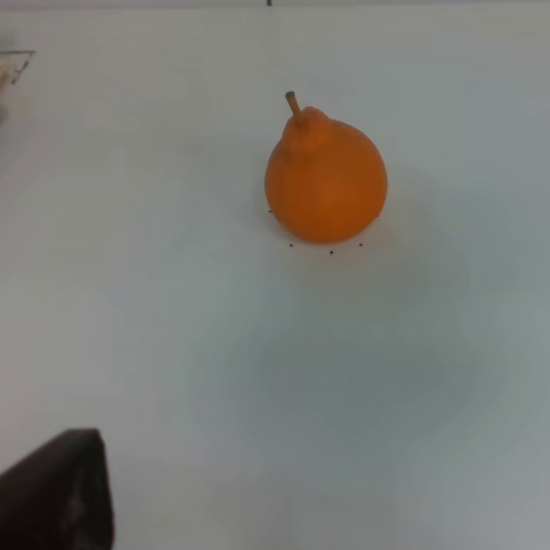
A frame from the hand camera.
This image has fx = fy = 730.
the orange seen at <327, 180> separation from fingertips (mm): 335
